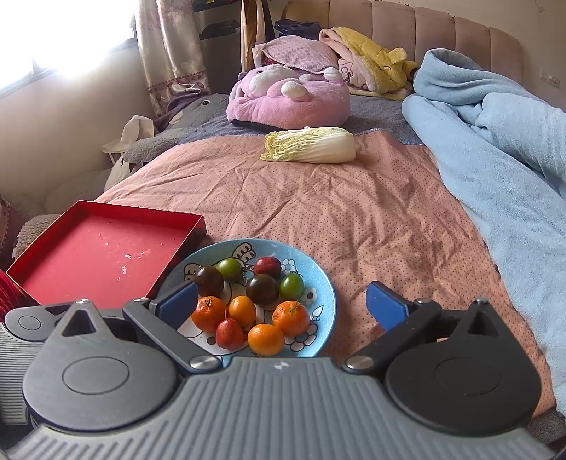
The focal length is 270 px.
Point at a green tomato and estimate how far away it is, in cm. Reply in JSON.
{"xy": [291, 286], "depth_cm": 29.5}
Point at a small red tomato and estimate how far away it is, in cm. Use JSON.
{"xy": [230, 333], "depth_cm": 24.0}
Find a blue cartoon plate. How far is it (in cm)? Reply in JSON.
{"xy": [323, 293], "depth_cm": 29.0}
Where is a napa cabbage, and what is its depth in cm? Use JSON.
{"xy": [311, 144], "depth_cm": 52.9}
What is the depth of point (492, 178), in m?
0.33
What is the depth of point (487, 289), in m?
0.27
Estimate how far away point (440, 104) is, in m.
0.60
